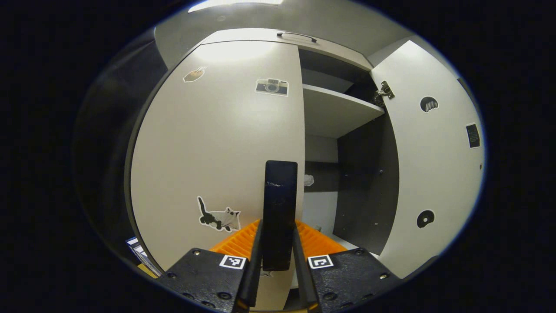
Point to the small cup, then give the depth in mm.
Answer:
Not found.
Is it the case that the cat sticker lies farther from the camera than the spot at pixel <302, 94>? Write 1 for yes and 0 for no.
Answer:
0
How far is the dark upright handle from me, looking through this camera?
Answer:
120 mm.
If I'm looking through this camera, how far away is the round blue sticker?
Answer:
Not found.
